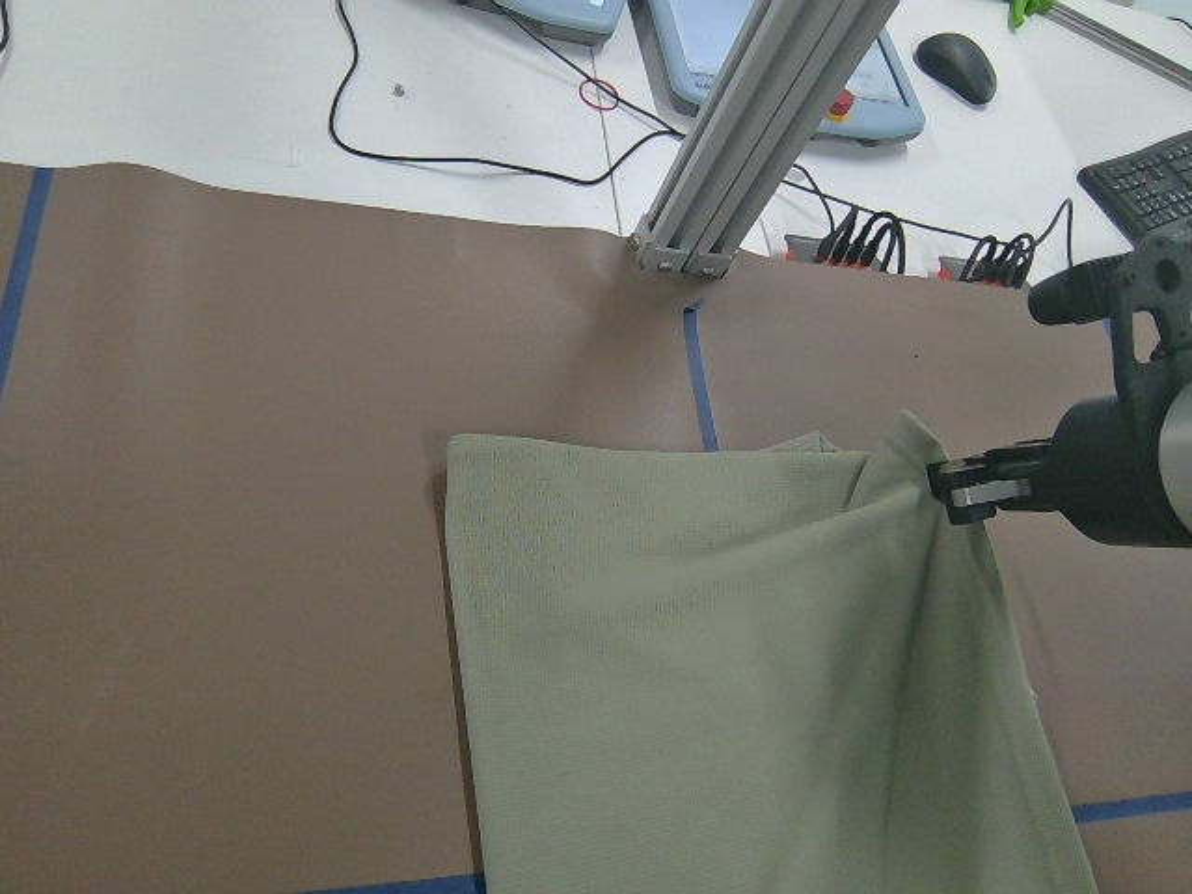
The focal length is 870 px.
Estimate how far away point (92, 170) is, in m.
0.511
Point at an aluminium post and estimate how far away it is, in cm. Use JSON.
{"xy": [745, 133], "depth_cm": 50.9}
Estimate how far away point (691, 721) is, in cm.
46.2
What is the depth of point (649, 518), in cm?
51.4
